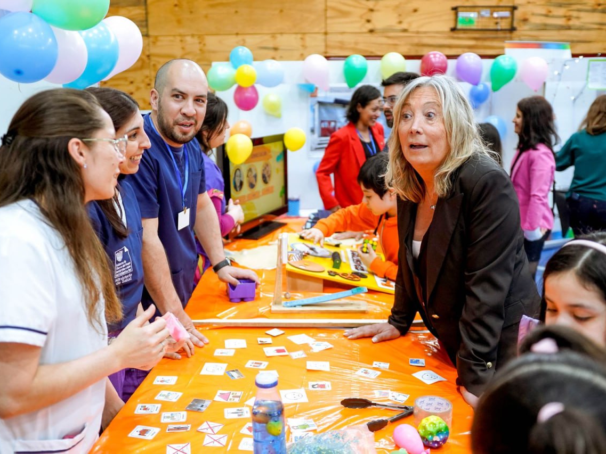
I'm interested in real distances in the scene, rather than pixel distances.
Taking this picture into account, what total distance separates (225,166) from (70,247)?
2119mm

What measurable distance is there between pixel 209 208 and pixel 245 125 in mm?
1768

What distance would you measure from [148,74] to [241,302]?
14.2ft

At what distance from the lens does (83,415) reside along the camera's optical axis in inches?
49.3

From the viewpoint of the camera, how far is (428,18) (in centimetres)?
581

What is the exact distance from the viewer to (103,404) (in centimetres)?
134

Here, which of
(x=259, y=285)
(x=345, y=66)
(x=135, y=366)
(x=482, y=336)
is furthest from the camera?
(x=345, y=66)

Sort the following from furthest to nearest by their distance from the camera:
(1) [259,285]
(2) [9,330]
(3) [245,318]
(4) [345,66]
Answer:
(4) [345,66] > (1) [259,285] > (3) [245,318] > (2) [9,330]

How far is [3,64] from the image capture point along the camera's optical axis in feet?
7.12

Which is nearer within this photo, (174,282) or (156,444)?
(156,444)

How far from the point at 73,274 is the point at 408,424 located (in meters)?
0.93

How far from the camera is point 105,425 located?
166cm

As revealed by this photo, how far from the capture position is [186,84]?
2416mm

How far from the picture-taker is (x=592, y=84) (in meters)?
5.67

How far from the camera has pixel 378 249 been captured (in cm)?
303

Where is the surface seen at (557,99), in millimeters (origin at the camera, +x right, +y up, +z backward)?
(2681, 1342, -5710)

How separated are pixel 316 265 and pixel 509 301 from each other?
1046mm

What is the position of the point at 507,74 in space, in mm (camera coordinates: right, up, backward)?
(1975, 1477, -5225)

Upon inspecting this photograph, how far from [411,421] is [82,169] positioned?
109 cm

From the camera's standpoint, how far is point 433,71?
2.21m

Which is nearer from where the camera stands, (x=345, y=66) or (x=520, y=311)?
(x=520, y=311)

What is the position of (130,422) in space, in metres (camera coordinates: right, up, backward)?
(-0.49, -0.55, -1.50)

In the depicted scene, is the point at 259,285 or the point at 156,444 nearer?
the point at 156,444
